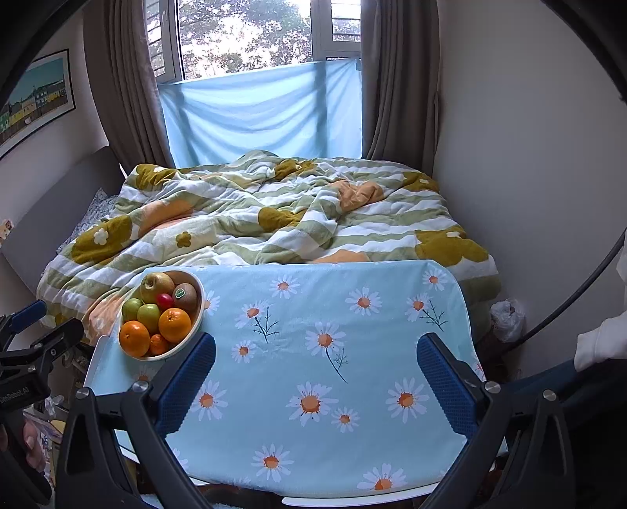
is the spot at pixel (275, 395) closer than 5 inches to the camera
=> no
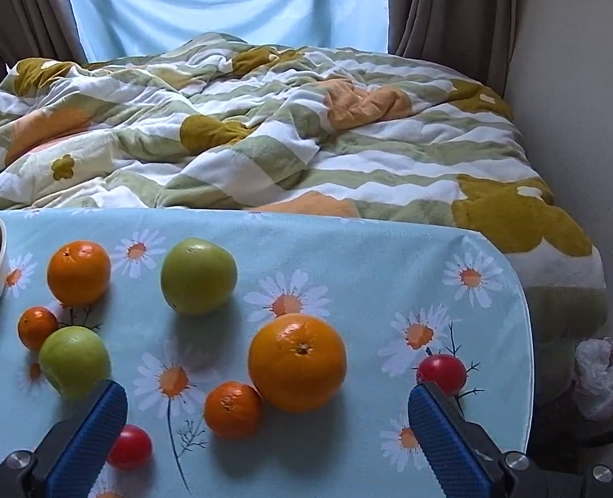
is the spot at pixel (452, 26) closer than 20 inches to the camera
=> no
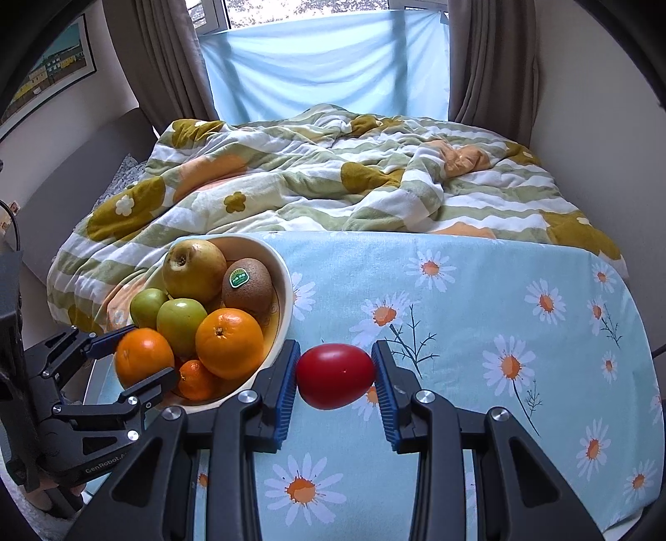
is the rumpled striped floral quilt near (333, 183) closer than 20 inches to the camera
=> no
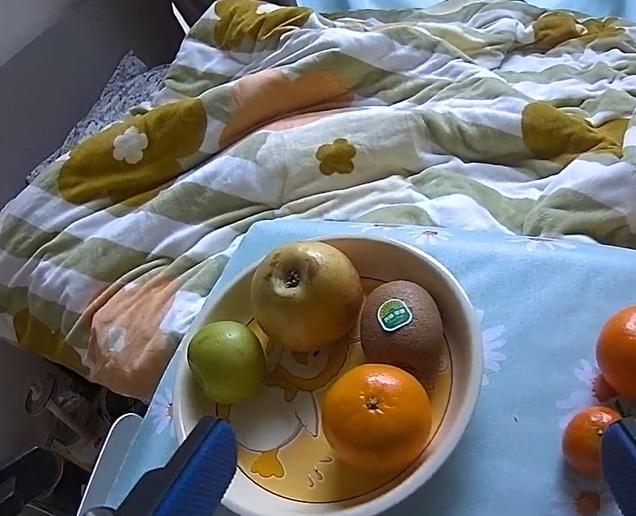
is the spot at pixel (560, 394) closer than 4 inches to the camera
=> no
